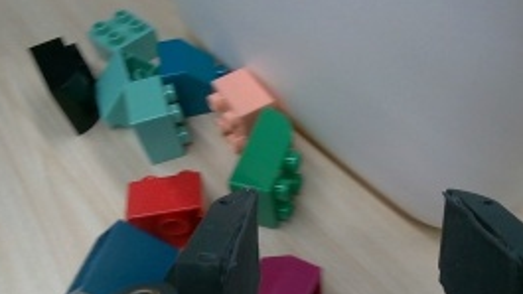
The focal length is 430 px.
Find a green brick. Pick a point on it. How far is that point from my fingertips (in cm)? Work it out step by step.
Where the fingertips would meet: at (346, 226), depth ≈ 11.2 cm
Green brick: at (265, 172), depth ≈ 18.5 cm
Forward = object depth − fingertip depth = 18.5 − 11.2 = 7.3 cm
Right of the fingertips ≈ -2.9 cm
Down from the fingertips ≈ -1.8 cm
Total distance = √(forward² + right² + down²) = √(7.3² + (-2.9)² + (-1.8)²) = 8.1 cm
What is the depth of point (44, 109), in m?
0.257
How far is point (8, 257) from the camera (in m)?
0.200
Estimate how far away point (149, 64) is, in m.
0.254
